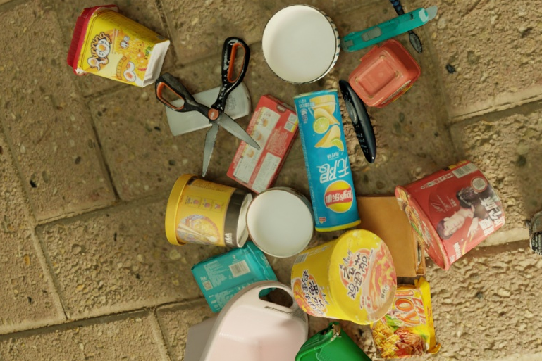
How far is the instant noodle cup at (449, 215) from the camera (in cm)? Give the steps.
Opposite edges: (398, 185), (446, 270)
True size parallel to the image plane ≈ 13.7 cm
Size in the image = √((446 − 398)² + (270 − 185)²) = 98 px
Focal length ≈ 650 px
Depth = focal length × true size / size in the image = 650 × 13.7 / 98 = 90.9 cm
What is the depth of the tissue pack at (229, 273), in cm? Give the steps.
Opposite edges: (200, 290), (266, 255)
True size parallel to the image plane ≈ 12.6 cm
Size in the image = √((266 − 200)² + (290 − 255)²) = 75 px
Depth = focal length × true size / size in the image = 650 × 12.6 / 75 = 109.2 cm
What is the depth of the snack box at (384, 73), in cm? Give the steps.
Opposite edges: (358, 96), (409, 52)
True size parallel to the image plane ≈ 9.8 cm
Size in the image = √((409 − 358)² + (96 − 52)²) = 67 px
Depth = focal length × true size / size in the image = 650 × 9.8 / 67 = 95.1 cm
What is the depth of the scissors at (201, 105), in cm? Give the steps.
Opposite edges: (156, 81), (205, 176)
True size parallel to the image plane ≈ 17.2 cm
Size in the image = √((205 − 156)² + (176 − 81)²) = 107 px
Depth = focal length × true size / size in the image = 650 × 17.2 / 107 = 104.5 cm
